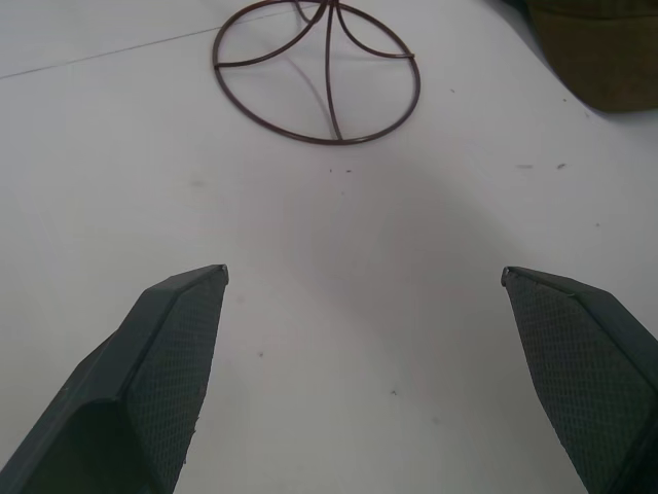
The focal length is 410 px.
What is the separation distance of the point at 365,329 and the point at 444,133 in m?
0.161

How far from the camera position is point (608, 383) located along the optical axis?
0.065 m

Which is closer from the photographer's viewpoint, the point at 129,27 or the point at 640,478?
the point at 640,478

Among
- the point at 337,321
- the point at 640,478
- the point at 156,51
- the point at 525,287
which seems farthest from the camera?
the point at 156,51

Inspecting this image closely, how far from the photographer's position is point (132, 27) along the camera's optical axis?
28.0 cm

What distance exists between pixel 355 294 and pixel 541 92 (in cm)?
25.2

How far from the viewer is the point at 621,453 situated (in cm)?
6.1

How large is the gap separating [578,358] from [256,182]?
0.648 ft

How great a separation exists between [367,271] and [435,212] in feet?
0.209

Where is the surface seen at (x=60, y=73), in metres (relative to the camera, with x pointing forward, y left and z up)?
(0.250, 0.169, 0.111)

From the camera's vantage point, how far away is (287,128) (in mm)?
263

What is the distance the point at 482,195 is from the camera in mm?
267

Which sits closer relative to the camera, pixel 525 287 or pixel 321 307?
pixel 525 287

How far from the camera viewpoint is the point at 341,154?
0.856 feet

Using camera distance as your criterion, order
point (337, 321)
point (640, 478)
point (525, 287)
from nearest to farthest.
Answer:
point (640, 478), point (525, 287), point (337, 321)

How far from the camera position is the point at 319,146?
0.855ft

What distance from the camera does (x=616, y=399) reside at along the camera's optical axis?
0.063 meters

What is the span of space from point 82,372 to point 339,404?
143 millimetres

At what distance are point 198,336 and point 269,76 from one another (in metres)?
0.242

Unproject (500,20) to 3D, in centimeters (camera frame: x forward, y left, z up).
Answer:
(36.9, -15.7, 21.3)

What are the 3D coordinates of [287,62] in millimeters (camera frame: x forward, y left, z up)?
(291, 31, 136)

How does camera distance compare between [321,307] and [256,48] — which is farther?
[256,48]

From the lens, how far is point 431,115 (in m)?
0.293
